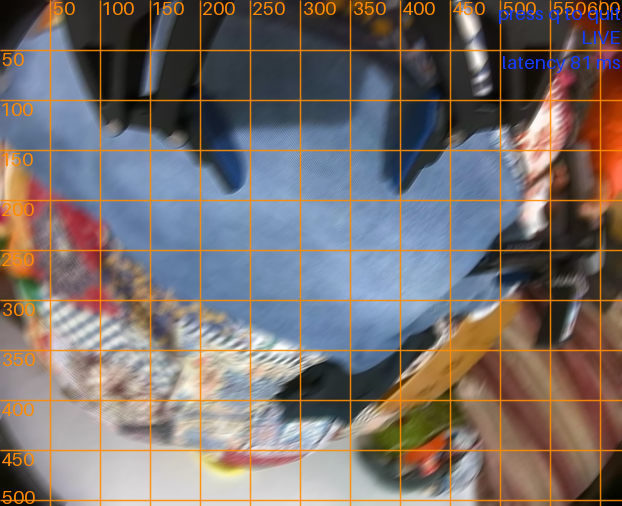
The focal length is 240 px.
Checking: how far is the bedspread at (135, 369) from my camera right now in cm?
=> 24.9 cm
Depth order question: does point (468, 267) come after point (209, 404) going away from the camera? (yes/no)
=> no
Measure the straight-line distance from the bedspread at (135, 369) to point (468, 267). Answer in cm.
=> 44.4 cm
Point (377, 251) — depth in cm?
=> 15.1 cm
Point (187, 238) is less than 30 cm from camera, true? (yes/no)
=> yes
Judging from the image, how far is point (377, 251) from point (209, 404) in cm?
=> 32.9 cm
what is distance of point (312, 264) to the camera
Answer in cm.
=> 15.2 cm
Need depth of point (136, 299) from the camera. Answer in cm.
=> 18.7 cm
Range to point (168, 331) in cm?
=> 20.8 cm
